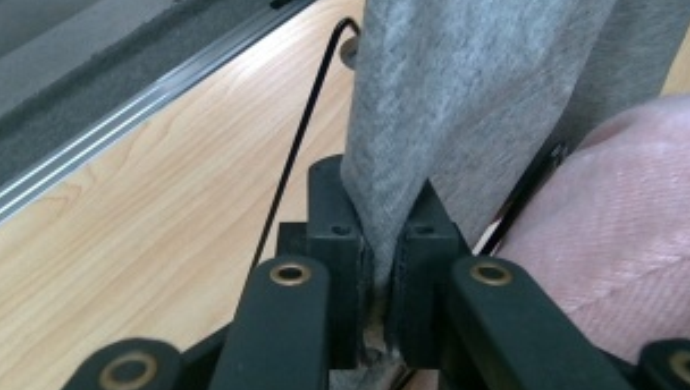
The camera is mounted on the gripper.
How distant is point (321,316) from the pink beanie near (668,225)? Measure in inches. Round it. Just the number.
4

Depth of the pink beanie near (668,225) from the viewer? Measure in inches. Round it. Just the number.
5

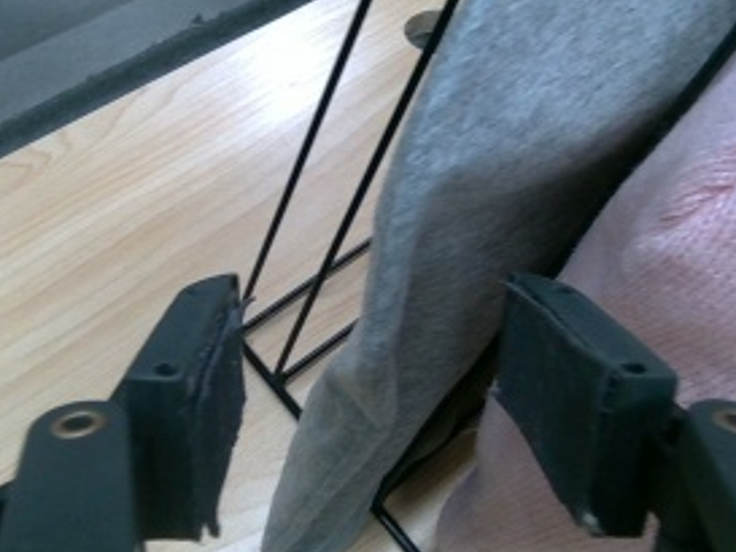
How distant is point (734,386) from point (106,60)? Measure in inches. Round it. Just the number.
56

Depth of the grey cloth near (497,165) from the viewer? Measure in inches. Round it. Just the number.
4

